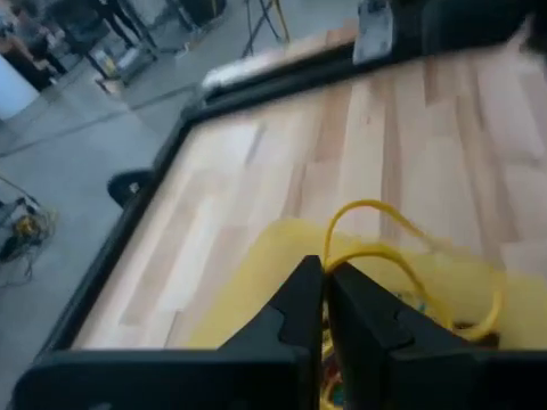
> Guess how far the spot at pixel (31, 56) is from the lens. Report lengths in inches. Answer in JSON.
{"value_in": 172.1}
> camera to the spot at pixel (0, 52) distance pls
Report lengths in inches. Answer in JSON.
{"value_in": 171.9}
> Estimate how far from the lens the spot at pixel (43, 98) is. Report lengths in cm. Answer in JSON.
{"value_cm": 522.0}
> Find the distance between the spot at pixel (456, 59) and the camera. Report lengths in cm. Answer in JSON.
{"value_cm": 40.1}
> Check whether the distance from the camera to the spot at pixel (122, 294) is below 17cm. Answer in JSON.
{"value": false}
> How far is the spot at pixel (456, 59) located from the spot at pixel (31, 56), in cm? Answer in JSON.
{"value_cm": 521.0}
